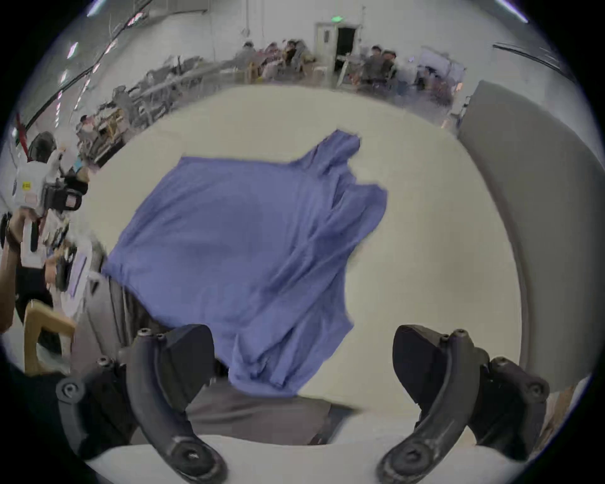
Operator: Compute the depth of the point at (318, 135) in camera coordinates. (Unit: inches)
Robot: It's 20.7 inches away.
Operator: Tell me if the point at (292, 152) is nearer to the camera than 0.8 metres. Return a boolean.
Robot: True
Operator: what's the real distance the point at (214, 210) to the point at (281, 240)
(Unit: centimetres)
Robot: That's roughly 16.4 centimetres.
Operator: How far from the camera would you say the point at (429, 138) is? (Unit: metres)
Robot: Its depth is about 0.646 metres.
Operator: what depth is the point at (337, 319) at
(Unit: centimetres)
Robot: Somewhere near 26.0 centimetres.
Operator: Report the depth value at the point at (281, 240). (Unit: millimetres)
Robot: The camera is 313 millimetres from the point at (281, 240).
